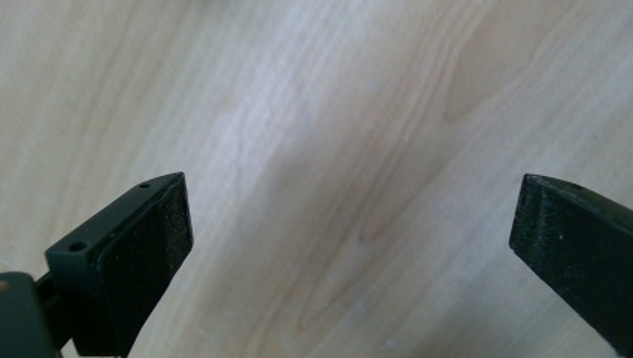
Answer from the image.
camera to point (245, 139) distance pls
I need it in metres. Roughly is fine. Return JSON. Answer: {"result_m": 0.13}
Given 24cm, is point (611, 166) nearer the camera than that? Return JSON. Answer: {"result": true}
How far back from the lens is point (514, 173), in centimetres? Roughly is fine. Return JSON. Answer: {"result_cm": 12}
